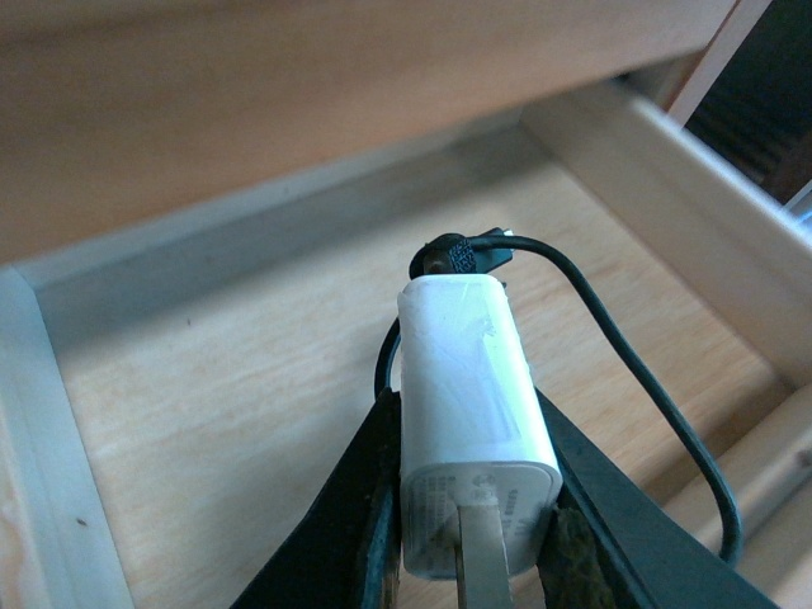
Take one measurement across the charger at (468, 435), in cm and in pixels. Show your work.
Real span: about 2.1 cm
Edges: (403, 436), (547, 434)
Span in the image = sqrt((547 - 403)^2 + (436 - 434)^2) = 144 px
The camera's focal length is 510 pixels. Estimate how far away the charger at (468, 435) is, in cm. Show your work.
Depth = focal length * real span / span in the image = 510 * 2.1 / 144 = 7.4 cm
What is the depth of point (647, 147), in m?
0.306
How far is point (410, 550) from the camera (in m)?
0.078
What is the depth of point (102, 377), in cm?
25.2
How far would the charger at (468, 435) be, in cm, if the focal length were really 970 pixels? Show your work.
Depth = focal length * real span / span in the image = 970 * 2.1 / 144 = 14.1 cm
